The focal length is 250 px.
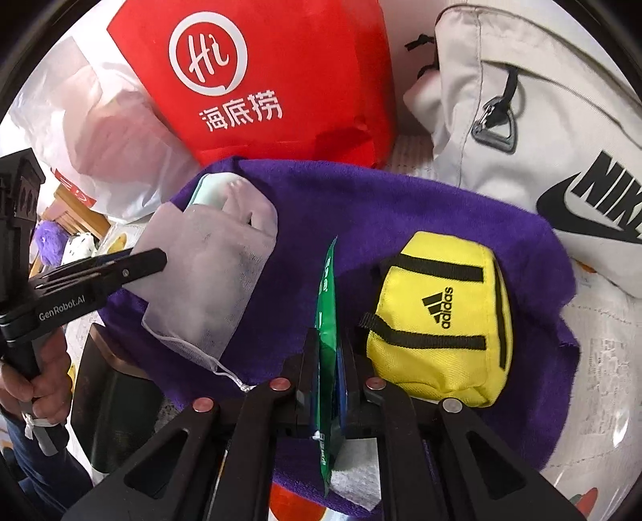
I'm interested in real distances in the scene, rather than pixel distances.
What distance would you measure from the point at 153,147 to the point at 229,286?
0.236 meters

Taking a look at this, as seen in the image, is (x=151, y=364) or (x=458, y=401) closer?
(x=458, y=401)

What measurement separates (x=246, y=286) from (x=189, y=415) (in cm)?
10.8

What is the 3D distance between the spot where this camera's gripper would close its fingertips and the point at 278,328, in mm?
50

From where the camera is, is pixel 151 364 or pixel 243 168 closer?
pixel 151 364

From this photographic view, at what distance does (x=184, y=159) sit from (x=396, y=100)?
27.0cm

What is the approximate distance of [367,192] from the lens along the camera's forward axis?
0.183m

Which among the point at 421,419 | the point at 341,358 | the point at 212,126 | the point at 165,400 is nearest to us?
the point at 421,419

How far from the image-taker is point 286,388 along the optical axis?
74mm

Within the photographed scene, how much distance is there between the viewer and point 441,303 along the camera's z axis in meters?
0.123

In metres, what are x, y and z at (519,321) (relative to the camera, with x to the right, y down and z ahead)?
(0.121, 0.030, 0.117)

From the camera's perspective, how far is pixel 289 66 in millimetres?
124

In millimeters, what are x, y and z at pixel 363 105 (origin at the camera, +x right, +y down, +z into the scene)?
(26, -119, 145)

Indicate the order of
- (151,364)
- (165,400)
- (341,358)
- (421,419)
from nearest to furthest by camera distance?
1. (421,419)
2. (341,358)
3. (151,364)
4. (165,400)

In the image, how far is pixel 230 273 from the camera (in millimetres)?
159

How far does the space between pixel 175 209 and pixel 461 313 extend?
0.674ft

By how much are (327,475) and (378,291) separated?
11.9cm

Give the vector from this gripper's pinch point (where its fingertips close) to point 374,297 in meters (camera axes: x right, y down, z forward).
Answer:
(0.031, -0.020, 0.033)

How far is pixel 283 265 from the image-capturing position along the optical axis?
7.42 inches

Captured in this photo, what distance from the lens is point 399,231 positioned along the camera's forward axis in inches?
7.03

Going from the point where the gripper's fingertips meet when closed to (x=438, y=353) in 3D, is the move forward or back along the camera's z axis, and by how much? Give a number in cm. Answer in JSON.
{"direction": "back", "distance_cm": 3.2}

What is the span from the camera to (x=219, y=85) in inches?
5.73

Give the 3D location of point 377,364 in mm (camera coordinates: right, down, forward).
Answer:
(24, 42, 106)

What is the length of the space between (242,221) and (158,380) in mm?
135

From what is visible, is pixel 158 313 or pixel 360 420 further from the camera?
pixel 158 313

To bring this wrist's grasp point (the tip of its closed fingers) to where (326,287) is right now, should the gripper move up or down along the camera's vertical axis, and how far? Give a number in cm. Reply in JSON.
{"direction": "up", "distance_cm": 2.9}

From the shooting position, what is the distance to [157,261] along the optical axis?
0.149m
